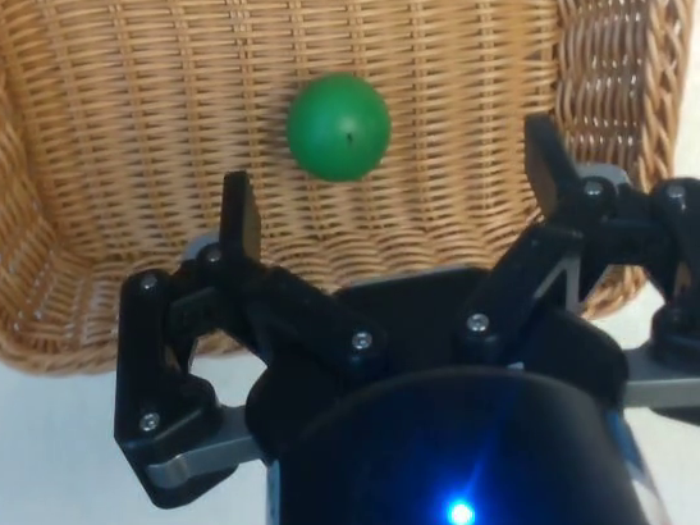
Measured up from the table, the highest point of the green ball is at 4 centimeters.
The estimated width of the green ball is 4 centimeters.
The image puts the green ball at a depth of 32 centimeters.
